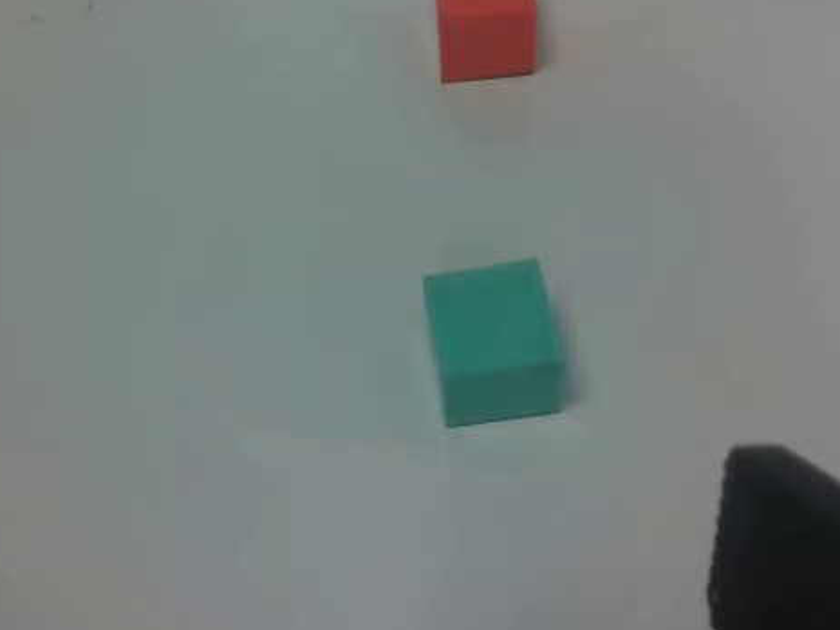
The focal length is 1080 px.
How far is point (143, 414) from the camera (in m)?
0.408
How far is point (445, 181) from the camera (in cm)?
45.4
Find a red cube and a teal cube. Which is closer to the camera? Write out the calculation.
Red cube: at (485, 9), depth ~ 45.3 cm
Teal cube: at (492, 338), depth ~ 36.6 cm
Comparison: 36.6 < 45.3
Closer to the camera: teal cube
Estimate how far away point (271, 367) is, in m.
0.412
